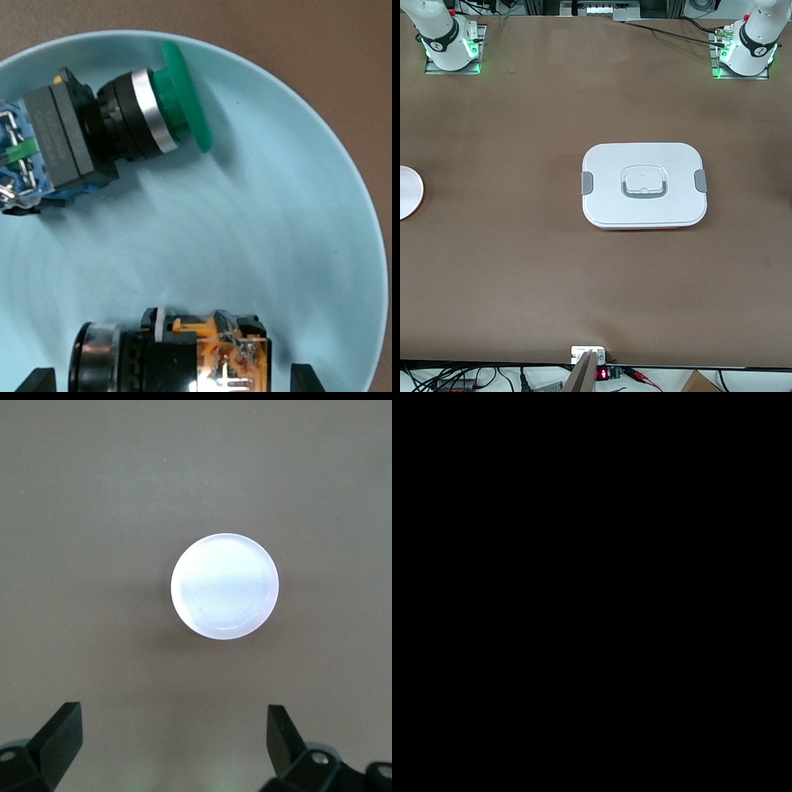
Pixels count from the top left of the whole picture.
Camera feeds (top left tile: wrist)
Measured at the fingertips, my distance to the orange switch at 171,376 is 31 mm.
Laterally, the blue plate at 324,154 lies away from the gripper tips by 54 mm to the right.
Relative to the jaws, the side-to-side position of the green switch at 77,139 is 29 mm to the left.
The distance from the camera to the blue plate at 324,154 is 144 mm.
